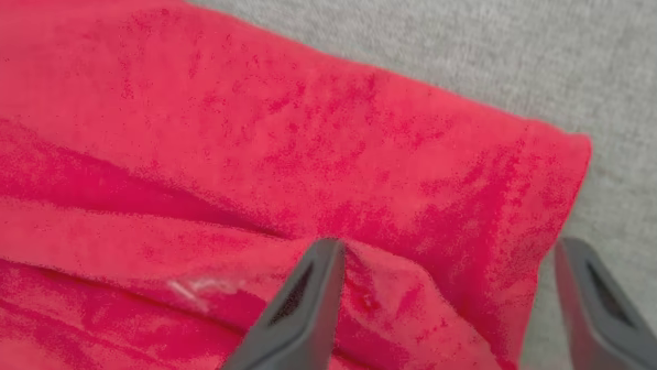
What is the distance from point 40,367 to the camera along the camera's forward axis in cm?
15.3

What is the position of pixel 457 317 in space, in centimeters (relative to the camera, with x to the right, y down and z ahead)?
(3.0, 3.1, 12.2)

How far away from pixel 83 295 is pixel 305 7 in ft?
0.32

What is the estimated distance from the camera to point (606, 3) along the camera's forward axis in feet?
0.47

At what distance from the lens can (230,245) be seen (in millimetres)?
139

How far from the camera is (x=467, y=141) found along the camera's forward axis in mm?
130

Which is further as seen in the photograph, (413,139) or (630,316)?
(413,139)

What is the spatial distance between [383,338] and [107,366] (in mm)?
72

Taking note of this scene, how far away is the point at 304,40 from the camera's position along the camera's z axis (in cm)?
15.6

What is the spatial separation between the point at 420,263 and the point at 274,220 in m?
0.04

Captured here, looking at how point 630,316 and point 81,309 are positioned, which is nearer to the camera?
point 630,316

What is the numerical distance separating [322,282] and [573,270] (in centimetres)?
4.3

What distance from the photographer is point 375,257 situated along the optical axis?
5.04 inches

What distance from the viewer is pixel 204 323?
14.3cm

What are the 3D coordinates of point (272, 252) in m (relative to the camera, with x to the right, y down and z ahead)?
(-0.013, 0.016, 0.135)

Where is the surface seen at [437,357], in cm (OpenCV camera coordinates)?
(2.5, 4.0, 12.2)

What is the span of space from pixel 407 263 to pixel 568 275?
0.143 feet

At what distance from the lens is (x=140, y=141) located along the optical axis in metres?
0.15

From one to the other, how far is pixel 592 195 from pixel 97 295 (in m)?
0.13

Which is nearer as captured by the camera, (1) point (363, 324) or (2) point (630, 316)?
(2) point (630, 316)

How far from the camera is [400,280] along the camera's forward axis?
0.410 feet
